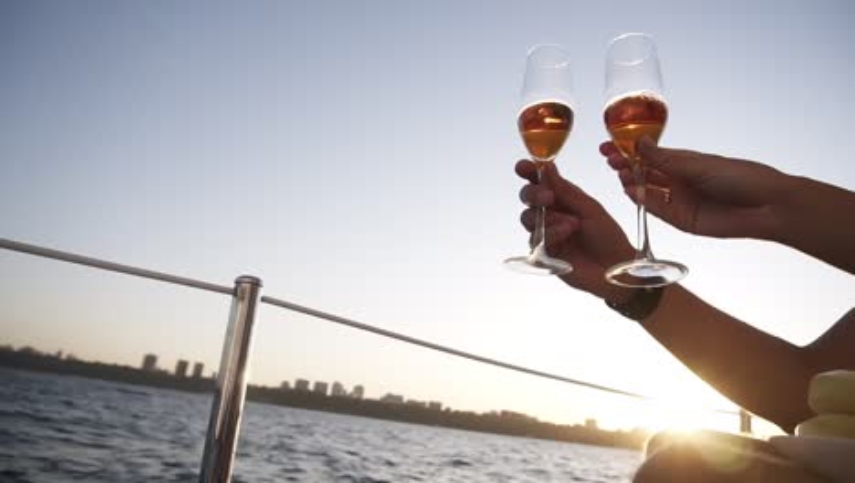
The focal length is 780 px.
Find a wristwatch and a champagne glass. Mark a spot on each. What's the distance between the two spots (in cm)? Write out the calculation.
Wristwatch: at (638, 304), depth: about 69.4 cm
Champagne glass: at (625, 130), depth: about 68.8 cm
Offset across the image: about 15.4 cm
Depth offset = 69.4 - 68.8 = 0.6 cm
Straight-line distance = sqrt(offset across the image^2 + depth offset^2) = sqrt(15.4^2 + 0.6^2) = 15.4 cm
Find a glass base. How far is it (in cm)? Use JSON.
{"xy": [645, 273], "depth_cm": 66.0}
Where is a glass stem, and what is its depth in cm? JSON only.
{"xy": [642, 214], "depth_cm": 68.7}
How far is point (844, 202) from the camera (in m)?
0.506
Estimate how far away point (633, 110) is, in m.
0.685
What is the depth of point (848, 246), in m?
0.511
